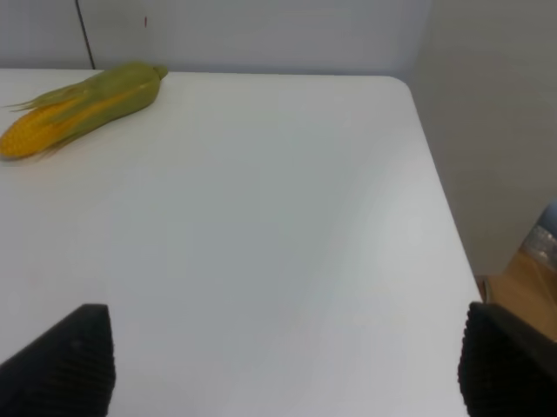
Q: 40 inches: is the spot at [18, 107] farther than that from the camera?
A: Nope
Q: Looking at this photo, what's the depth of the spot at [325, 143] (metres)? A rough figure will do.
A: 0.55 metres
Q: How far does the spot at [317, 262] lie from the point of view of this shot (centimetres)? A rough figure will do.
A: 44 centimetres
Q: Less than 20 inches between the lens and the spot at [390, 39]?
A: Nope
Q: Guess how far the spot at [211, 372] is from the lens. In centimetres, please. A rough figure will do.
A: 38 centimetres
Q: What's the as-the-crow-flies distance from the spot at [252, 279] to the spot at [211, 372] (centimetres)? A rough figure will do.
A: 9 centimetres
